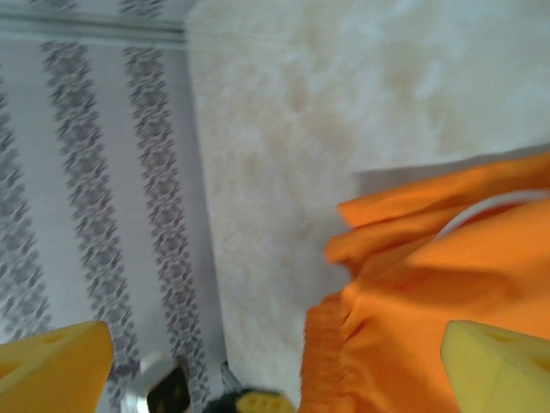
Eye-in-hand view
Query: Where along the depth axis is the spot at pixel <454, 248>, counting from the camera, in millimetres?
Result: approximately 176 mm
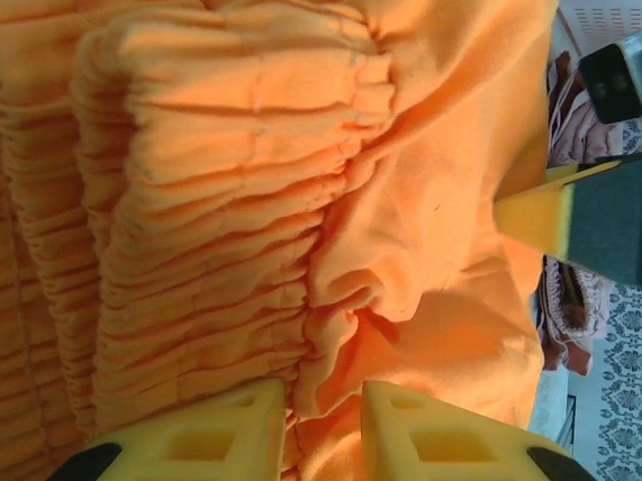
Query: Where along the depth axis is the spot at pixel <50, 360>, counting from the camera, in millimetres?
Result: approximately 92 mm
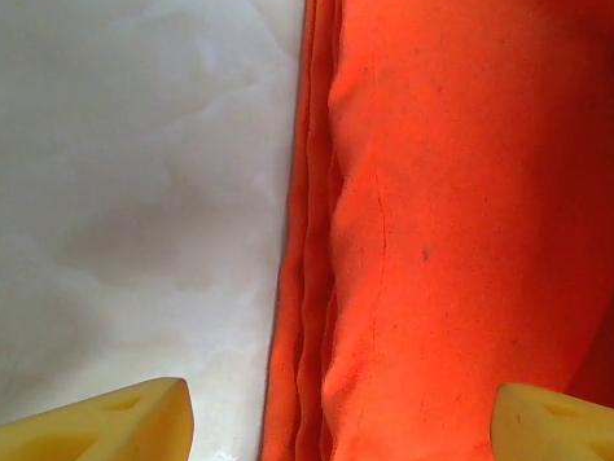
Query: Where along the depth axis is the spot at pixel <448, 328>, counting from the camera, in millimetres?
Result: approximately 157 mm
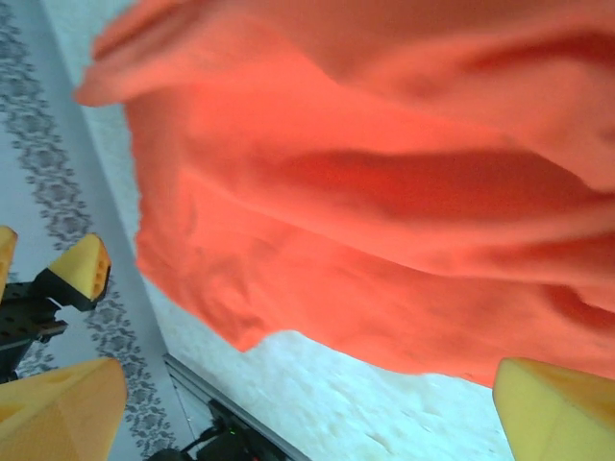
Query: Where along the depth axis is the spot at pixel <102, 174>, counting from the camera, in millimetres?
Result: approximately 691 mm
